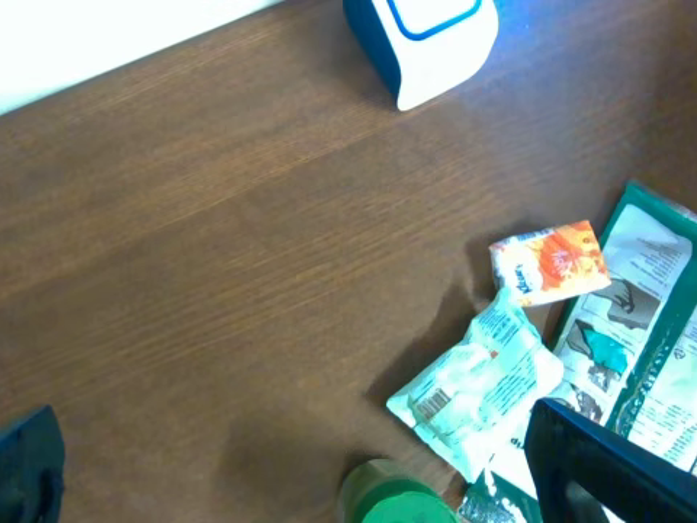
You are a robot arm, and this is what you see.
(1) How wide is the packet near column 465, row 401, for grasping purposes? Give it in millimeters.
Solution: 67 mm
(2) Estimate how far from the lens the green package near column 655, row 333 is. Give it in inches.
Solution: 14.3 in
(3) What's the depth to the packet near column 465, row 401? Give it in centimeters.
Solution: 34.0 cm
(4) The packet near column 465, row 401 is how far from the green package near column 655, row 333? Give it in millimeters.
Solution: 166 mm
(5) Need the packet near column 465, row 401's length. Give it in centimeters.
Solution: 11.1 cm
